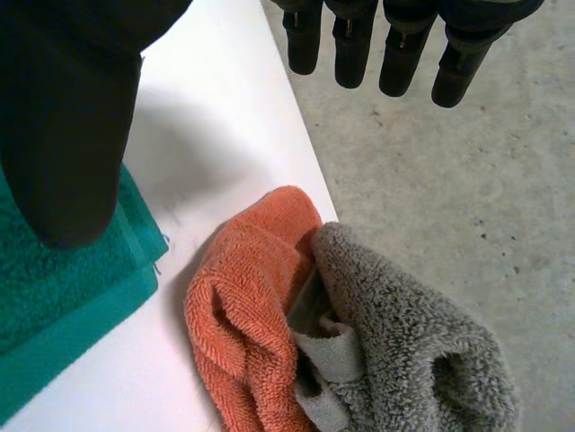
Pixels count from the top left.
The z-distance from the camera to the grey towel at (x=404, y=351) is 135 mm.
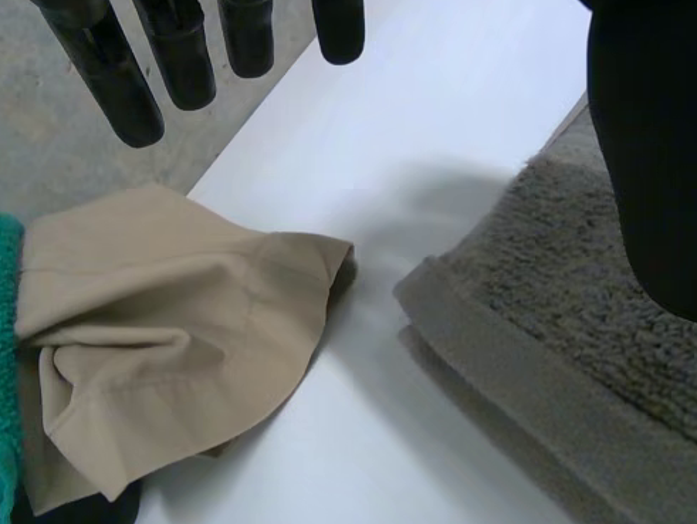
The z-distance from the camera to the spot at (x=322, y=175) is 319 mm.
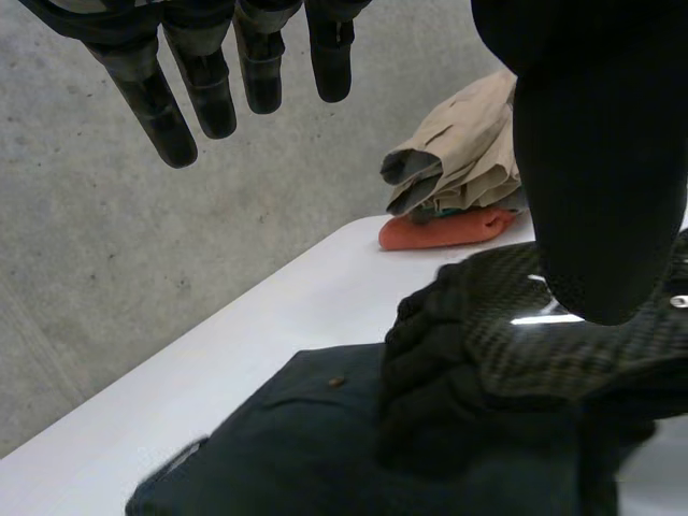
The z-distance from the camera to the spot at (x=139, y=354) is 658 mm.
